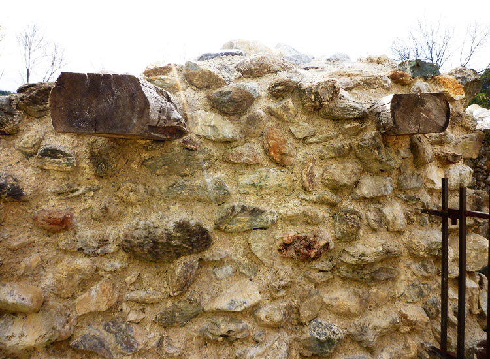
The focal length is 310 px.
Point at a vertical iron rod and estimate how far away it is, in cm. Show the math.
Pixel: (444, 271)
Edge pixels: (444, 177), (444, 350)
Span in the image = 350 - 177 = 173 px
Physical span ~ 67.2 cm
Depth = focal length * physical span / span in the image = 310 * 67.2 / 173 = 120.4 cm
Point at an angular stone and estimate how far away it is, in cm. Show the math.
Pixel: (164, 240)
Edge pixels: (122, 242), (211, 238)
Span in the image = sqrt((211 - 122)**2 + (242 - 238)**2) = 89 px
Physical span ~ 31.9 cm
Depth = focal length * physical span / span in the image = 310 * 31.9 / 89 = 111.1 cm
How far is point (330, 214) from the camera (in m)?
1.27
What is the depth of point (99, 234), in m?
1.09
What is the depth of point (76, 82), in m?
0.85
